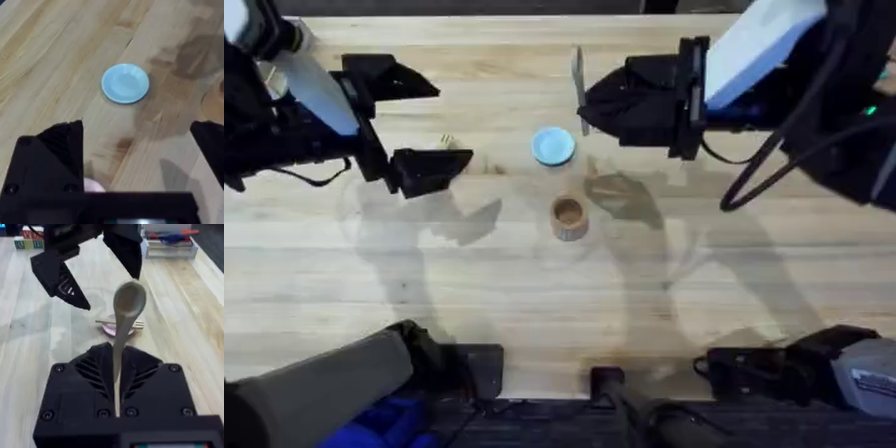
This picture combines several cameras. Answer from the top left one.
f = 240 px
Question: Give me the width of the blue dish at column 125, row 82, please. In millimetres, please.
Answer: roughly 79 mm

